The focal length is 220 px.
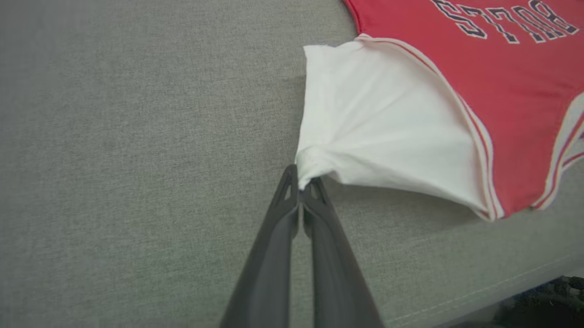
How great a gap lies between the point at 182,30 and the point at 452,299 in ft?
0.943

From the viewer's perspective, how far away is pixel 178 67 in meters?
0.173

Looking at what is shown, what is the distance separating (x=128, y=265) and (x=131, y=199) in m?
0.039

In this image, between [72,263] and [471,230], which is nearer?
[72,263]

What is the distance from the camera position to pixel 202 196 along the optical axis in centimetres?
14.2

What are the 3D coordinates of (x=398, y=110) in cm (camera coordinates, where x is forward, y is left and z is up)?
(14.4, -7.0, 3.0)

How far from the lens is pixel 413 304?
137 mm

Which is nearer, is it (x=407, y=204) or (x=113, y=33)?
(x=407, y=204)

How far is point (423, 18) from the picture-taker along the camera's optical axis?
7.97 inches

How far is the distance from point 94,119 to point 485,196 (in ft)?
0.879

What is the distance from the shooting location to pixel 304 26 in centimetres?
19.6

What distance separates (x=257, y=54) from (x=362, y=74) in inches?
3.35

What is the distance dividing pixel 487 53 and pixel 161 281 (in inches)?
11.93

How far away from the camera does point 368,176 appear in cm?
12.6

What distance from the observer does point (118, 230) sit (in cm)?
13.2

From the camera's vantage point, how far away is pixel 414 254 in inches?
5.68

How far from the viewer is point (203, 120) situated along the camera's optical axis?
6.23 inches

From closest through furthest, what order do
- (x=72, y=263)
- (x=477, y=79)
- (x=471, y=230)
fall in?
1. (x=72, y=263)
2. (x=471, y=230)
3. (x=477, y=79)

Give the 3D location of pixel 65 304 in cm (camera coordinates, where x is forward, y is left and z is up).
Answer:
(11.9, 13.0, -8.6)

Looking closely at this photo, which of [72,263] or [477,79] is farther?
[477,79]

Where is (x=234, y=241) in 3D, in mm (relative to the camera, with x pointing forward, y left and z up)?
(136, 35, -52)

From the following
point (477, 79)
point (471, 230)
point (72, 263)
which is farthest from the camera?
point (477, 79)

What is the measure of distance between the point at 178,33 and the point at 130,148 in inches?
4.25
